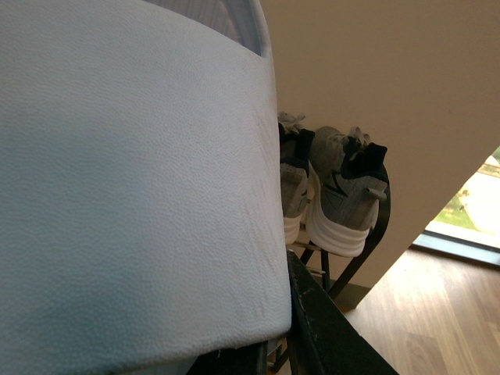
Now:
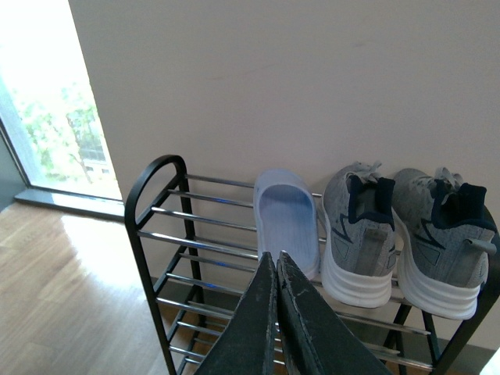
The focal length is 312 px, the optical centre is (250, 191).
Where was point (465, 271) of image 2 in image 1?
[360, 216]
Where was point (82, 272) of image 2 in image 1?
out of view
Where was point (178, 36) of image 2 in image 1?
out of view
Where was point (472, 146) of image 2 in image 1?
[382, 112]
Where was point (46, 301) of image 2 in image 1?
out of view
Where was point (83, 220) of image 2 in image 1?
out of view
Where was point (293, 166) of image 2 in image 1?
hidden
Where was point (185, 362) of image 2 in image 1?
hidden
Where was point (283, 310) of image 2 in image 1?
on the gripper
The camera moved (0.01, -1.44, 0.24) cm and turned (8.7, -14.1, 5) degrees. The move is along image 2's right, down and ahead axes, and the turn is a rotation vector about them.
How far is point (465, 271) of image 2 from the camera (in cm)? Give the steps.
Match in image 1: (360, 216)
Lens distortion: small
Corrected for the turn = (360, 216) rotated by (-8.7, 14.1, -5) degrees = (465, 256)
Parallax in y = 256 - 271 = -15 px
Pixels from centre = 256 - 191 = 65 px
Depth = (focal length * move down - pixels from centre * move ahead) / parallax = (312 * (-1.44) - 65 * 0.24) / (-15) = (-449.28 - 15.6) / (-15) = -464.88 / (-15) = 31.0 cm
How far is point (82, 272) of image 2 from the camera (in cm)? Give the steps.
Match in image 1: out of view, so can't triangulate
Depth by eye ≈ 110.1 cm
